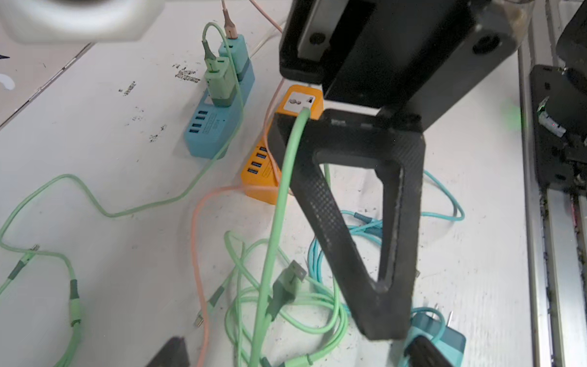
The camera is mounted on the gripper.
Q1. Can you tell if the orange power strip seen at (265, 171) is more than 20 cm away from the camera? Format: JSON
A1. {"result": true}

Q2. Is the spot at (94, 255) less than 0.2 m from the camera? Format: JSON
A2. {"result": false}

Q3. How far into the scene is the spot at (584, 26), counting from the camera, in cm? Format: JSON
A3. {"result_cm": 31.1}

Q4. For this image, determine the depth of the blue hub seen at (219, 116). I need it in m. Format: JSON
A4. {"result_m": 0.422}

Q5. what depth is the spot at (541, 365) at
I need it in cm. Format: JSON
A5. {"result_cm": 27.9}

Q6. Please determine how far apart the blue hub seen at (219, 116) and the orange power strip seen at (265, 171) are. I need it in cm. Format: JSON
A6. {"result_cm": 10.8}

